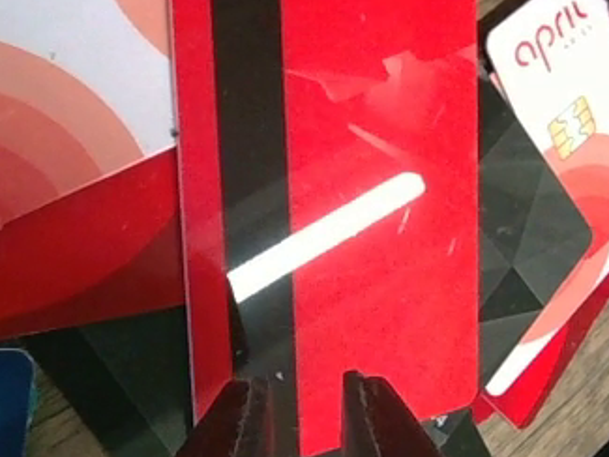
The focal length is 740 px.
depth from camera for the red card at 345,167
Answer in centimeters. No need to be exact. Estimated at 12 centimeters.
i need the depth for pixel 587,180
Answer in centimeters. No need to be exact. It's 15 centimeters away.
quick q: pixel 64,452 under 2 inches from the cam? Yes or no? No
